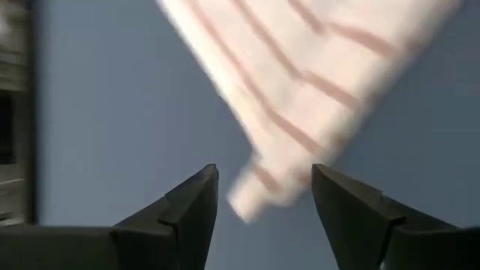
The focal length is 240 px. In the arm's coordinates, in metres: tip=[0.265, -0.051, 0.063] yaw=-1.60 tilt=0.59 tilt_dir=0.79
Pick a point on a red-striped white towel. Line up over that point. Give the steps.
Red-striped white towel: pixel (301, 58)
Where the gripper would land: (303, 167)
Error right in the picture ≈ 0.001 m
Error up in the picture ≈ 0.081 m
Picture right, in the arm's axes = (cos(yaw), sin(yaw)) = (cos(-1.60), sin(-1.60)) = (-0.029, -1.000)
Picture up, in the arm's axes = (-sin(yaw), cos(yaw)) = (1.000, -0.029)
Move = error right × picture right + error up × picture up = 0.001 × (-0.029, -1.000) + 0.081 × (1.000, -0.029) = (0.081, -0.003) m
Goal = tip + move = (0.265, -0.051) + (0.081, -0.003) = (0.346, -0.054) m
Distance to move = √(0.081² + (-0.003)²) = 0.081 m
Lined up before moving (within 0.02 m)? 0.081 ≥ 0.02, so no
